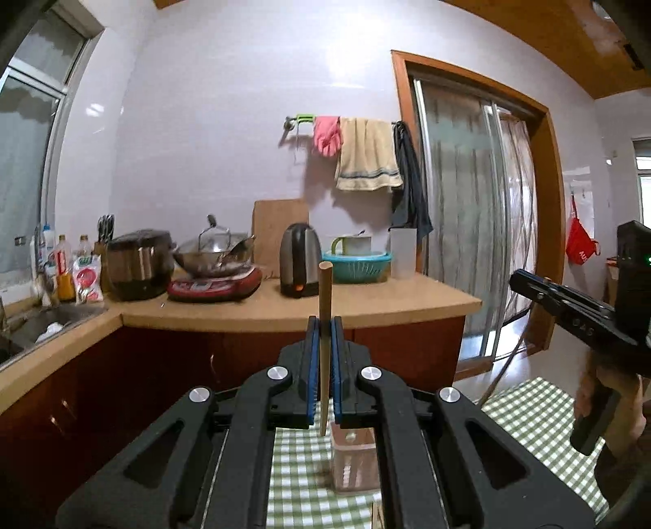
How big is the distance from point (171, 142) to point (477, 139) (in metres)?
1.971

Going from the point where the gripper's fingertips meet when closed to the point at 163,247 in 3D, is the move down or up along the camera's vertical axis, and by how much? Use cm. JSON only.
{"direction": "up", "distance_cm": 9.1}

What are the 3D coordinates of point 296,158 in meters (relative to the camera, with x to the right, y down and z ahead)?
(-0.137, -0.494, 1.109)

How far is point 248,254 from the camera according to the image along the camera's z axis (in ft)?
2.921

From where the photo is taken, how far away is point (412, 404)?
2.63 inches

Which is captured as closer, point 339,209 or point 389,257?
point 389,257

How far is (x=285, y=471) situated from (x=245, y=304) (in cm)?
48.6

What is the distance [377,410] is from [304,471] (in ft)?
1.346

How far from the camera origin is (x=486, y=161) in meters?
1.441

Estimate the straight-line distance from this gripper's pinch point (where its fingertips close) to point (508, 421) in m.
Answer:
0.560

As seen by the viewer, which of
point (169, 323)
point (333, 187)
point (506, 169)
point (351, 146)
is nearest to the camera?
point (169, 323)

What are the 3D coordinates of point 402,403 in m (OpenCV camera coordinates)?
(0.024, 0.044, 0.067)

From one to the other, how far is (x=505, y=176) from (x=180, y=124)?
6.563 feet

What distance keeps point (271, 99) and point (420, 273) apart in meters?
1.152

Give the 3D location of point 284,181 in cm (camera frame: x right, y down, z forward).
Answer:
(-18.9, -38.0, 111.9)

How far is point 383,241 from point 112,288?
119.0 cm

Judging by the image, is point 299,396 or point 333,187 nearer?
point 299,396

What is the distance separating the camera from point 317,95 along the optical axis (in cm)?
107.0

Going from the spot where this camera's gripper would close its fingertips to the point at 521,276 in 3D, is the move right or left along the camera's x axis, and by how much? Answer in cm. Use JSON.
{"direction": "right", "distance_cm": 18.0}

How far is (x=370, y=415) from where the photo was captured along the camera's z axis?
69 mm

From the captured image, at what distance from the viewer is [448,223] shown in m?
1.477

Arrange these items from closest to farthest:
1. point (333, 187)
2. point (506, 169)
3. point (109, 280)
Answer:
point (109, 280) < point (333, 187) < point (506, 169)

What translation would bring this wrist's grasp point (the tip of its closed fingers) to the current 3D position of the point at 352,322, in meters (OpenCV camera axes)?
(0.069, 0.117, 0.494)

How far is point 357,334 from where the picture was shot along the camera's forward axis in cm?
64.7

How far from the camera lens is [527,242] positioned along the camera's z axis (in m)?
1.583

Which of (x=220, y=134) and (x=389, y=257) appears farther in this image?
(x=220, y=134)

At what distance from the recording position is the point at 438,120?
138.3 centimetres
